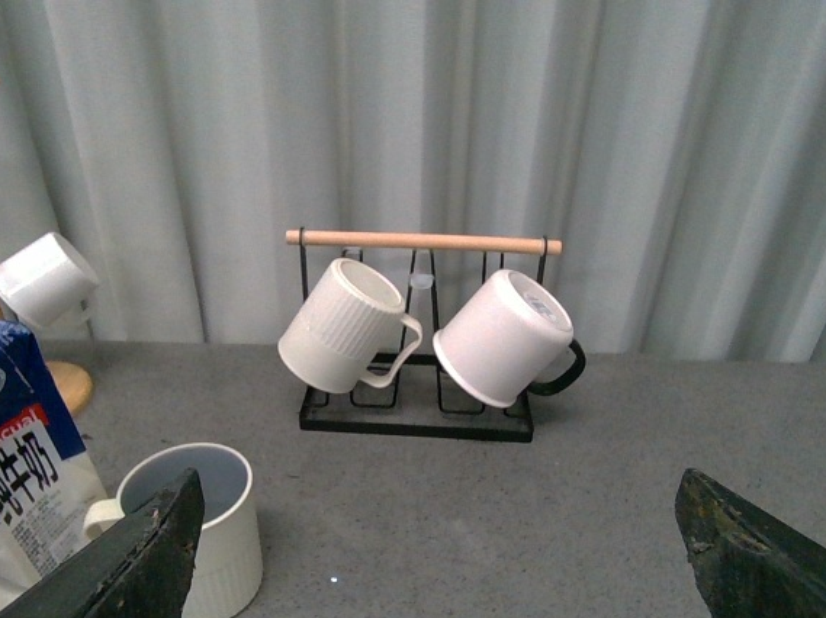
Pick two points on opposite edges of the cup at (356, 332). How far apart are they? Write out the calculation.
True size ≈ 11.5 cm
Endpoints: (318, 389), (390, 282)
Size in the image = √((390 − 318)² + (389 − 282)²) = 129 px
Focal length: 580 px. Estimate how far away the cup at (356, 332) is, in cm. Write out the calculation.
Depth = focal length × true size ÷ size in the image = 580 × 11.5 ÷ 129 = 51.7 cm
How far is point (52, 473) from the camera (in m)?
0.340
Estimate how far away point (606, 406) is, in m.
0.606
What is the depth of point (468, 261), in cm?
58.9
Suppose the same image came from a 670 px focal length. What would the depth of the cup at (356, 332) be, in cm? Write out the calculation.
Depth = focal length × true size ÷ size in the image = 670 × 11.5 ÷ 129 = 59.7 cm
